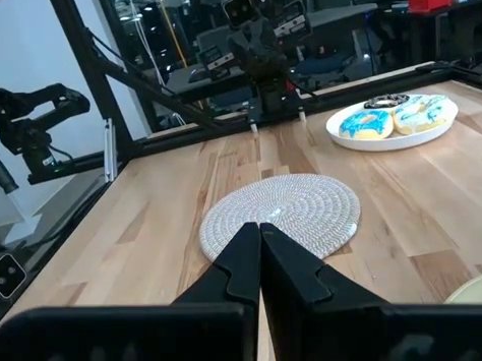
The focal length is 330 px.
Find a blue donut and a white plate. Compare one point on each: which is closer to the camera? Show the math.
Blue donut: pixel (352, 125), depth ≈ 52.0 cm
White plate: pixel (400, 141), depth ≈ 46.7 cm
Depths: 46.7 < 52.0
Closer to the camera: white plate
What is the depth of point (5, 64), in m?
2.590
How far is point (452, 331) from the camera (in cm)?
3.6
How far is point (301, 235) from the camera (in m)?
0.358
